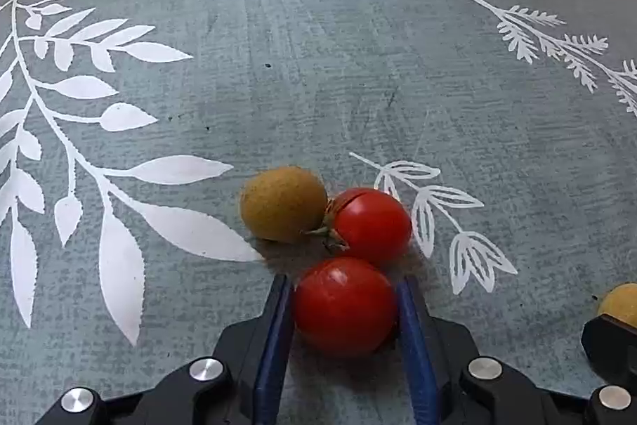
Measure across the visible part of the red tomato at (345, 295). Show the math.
Actual span ≈ 2.9 cm
Edge pixels: (345, 256), (345, 356)
Span in pixels = 356 − 256 = 100 px
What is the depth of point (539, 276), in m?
0.146
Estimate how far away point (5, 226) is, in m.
0.138
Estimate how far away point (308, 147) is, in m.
0.177
